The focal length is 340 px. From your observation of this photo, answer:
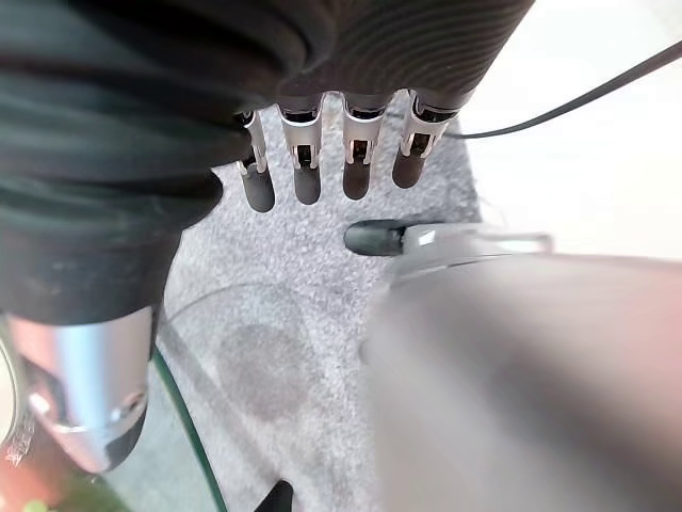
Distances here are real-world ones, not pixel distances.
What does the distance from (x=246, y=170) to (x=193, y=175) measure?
0.264 feet

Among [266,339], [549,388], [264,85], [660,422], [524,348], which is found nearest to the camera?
[264,85]

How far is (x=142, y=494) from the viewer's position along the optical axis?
860 millimetres

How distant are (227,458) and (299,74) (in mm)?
901

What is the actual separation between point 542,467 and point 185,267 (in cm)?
72.5

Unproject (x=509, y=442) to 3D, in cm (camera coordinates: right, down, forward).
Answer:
(6.3, 5.8, 11.5)

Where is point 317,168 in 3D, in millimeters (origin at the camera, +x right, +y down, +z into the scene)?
(-4, -48, 154)

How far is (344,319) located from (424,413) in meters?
0.535

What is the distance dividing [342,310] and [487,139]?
1.328 ft

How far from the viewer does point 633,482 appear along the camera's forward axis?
0.298 feet

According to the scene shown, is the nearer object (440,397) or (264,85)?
(264,85)

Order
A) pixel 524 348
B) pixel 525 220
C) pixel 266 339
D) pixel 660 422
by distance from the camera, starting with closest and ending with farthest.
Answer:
pixel 660 422 → pixel 524 348 → pixel 525 220 → pixel 266 339

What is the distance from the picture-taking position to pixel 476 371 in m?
0.151

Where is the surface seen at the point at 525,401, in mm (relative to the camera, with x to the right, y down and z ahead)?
(76, 49, 128)

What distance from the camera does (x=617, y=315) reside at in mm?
166

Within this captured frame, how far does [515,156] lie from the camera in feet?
1.922

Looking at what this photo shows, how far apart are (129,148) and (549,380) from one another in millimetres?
156

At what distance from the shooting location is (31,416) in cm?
33.1

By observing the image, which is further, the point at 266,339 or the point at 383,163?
the point at 266,339

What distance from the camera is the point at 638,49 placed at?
54.5 centimetres

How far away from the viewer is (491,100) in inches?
22.92

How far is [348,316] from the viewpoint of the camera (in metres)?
0.676
